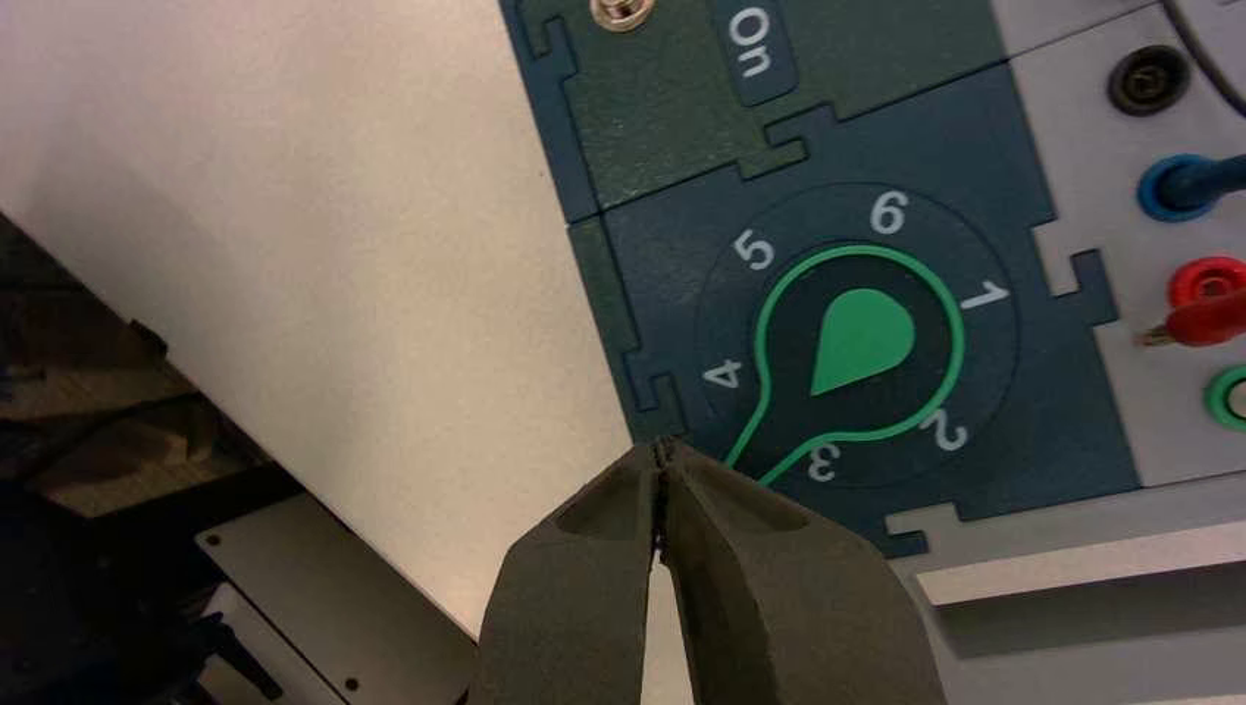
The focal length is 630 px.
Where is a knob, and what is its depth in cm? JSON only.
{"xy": [866, 342], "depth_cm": 13.2}
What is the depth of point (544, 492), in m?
0.271
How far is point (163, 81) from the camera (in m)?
0.314
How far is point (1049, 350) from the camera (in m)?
0.141
